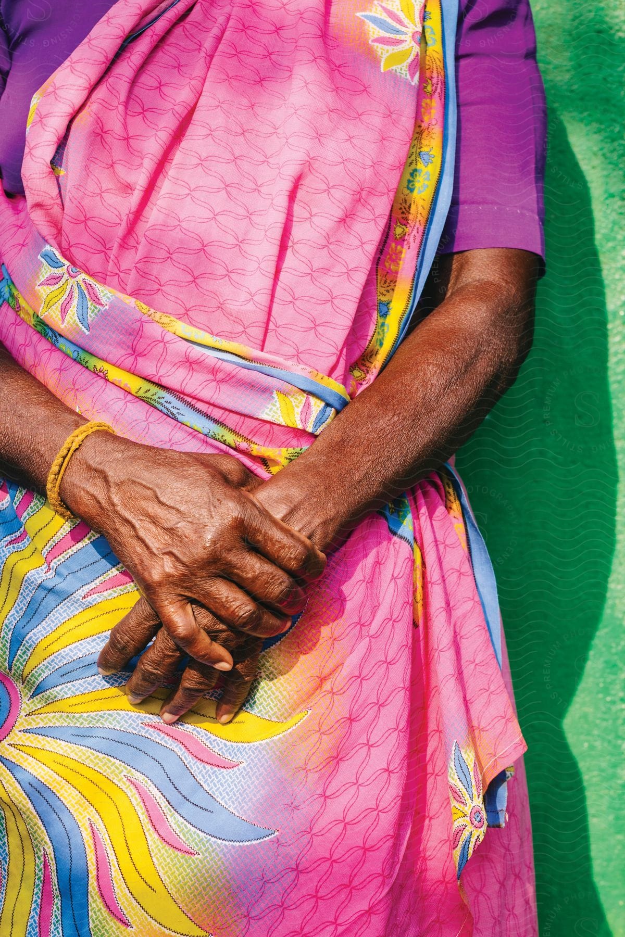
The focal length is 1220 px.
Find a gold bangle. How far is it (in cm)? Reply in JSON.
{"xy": [65, 463], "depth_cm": 79.8}
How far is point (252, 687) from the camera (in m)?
0.802
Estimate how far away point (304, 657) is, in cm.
80.4
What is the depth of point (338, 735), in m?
0.796
